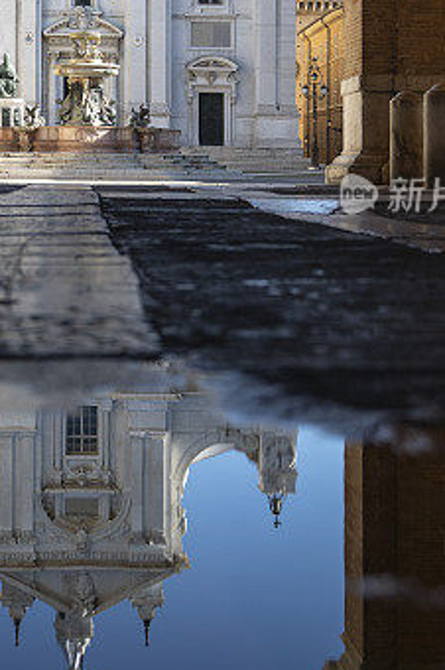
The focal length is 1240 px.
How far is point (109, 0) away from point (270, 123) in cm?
701

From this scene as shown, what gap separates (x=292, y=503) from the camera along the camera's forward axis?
114 centimetres

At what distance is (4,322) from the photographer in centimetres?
215

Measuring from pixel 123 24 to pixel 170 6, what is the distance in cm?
182

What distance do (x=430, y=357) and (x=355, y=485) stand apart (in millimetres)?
648

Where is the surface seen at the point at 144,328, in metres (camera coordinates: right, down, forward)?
(-0.13, -0.01, 2.08)

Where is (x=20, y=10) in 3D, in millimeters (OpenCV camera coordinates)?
(-6803, -10933, 40867)

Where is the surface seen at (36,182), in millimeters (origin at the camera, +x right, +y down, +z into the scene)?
(-2580, -2112, 17034)

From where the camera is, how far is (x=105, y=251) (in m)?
3.89

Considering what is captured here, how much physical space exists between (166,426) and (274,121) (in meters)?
42.2

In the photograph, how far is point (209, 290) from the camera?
2735 millimetres

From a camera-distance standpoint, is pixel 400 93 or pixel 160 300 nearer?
pixel 160 300

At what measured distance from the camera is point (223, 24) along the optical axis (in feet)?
141

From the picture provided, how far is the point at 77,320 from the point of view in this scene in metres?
2.19

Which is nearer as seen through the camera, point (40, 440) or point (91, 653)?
point (91, 653)

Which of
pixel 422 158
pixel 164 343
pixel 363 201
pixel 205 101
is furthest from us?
pixel 205 101

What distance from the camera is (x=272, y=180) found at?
66.2 feet

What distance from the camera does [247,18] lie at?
43.0 metres

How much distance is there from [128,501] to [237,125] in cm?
4270

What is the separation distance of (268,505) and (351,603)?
270mm

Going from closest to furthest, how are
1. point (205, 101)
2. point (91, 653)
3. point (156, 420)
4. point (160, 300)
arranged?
point (91, 653)
point (156, 420)
point (160, 300)
point (205, 101)

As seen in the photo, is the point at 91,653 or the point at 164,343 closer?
the point at 91,653

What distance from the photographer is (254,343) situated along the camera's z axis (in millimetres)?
1906
